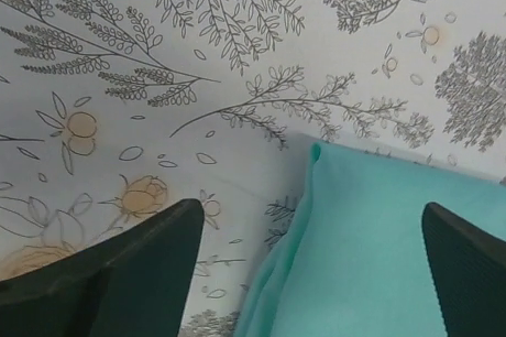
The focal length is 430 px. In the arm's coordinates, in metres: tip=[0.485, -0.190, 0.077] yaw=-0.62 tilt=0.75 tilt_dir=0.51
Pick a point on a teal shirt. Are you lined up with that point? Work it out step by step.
Teal shirt: at (409, 310)
Going straight down, the gripper lands at: (264, 174)
Gap right in the picture ≈ 0.073 m
Gap up in the picture ≈ -0.077 m
Picture right, in the arm's axes = (cos(yaw), sin(yaw)) = (cos(-0.62), sin(-0.62)) = (0.814, -0.581)
Picture up, in the arm's axes = (-sin(yaw), cos(yaw)) = (0.581, 0.814)
Move = gap right × picture right + gap up × picture up = 0.073 × (0.814, -0.581) + (-0.077) × (0.581, 0.814) = (0.015, -0.105) m
New position = tip + move = (0.485, -0.190) + (0.015, -0.105) = (0.500, -0.295) m
Length of the move = √(0.015² + (-0.105)²) = 0.106 m
Lined up (within 0.02 m)? 0.106 ≥ 0.02, so no
